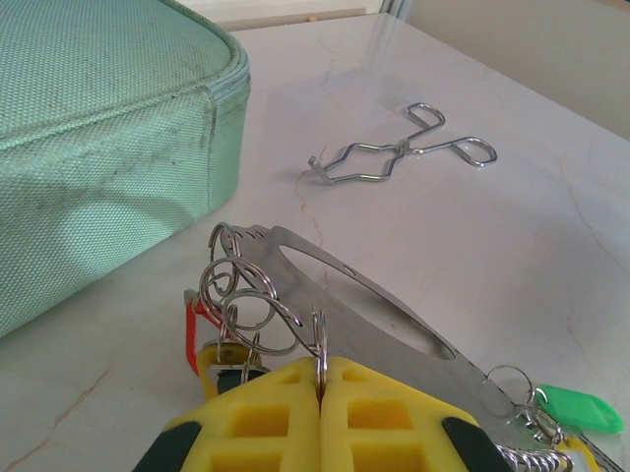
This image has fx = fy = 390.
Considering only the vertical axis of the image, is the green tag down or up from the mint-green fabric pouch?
down
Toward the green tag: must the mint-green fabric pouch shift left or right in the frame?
right
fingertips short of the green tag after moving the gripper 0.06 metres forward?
Yes.
